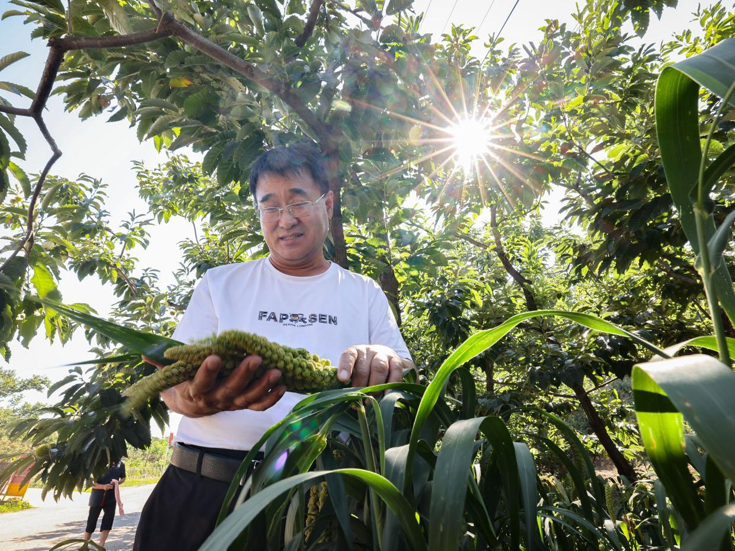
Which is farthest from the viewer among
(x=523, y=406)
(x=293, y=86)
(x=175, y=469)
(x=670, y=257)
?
(x=670, y=257)

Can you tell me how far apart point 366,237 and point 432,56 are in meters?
1.35

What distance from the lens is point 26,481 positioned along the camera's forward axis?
2236 mm

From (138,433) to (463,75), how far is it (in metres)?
2.84

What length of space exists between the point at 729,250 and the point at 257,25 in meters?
3.23

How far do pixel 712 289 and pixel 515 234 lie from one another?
18.8 ft

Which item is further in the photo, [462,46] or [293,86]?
[462,46]

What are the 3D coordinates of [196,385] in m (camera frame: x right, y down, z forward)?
(-0.26, 0.17, 0.68)

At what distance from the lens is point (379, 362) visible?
90 centimetres

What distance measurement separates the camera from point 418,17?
2.81m

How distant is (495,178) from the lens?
9.28ft

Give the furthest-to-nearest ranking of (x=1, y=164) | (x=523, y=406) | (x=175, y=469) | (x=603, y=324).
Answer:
(x=1, y=164), (x=175, y=469), (x=523, y=406), (x=603, y=324)

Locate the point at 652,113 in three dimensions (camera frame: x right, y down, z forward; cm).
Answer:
(161, -91, 240)

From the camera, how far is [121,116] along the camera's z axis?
103 inches

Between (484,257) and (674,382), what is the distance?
7279 mm

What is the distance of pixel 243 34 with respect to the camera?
226 centimetres

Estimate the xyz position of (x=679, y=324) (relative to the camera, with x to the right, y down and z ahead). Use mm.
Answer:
(2519, 395, 3417)

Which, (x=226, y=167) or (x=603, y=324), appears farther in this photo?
(x=226, y=167)

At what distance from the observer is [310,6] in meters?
2.59

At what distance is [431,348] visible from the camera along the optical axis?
4.37 meters

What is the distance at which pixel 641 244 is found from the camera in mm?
2551

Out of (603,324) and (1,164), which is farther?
(1,164)

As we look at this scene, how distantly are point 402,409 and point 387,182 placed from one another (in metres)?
2.14
